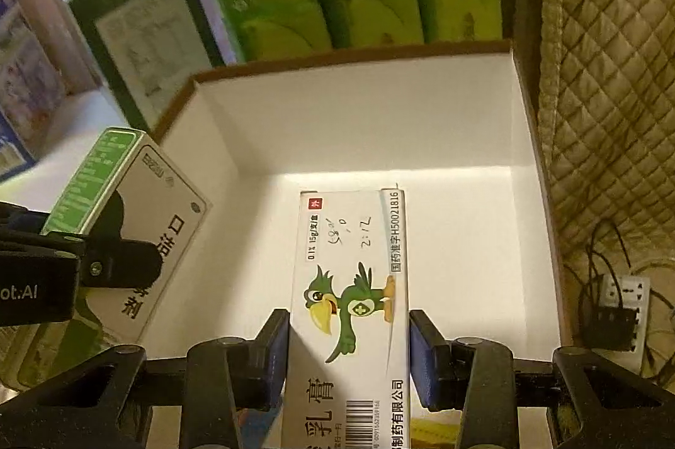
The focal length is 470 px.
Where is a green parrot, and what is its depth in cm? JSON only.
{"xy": [357, 302], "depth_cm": 13.8}
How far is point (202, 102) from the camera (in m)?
0.36
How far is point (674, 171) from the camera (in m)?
0.53
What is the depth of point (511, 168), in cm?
37.0
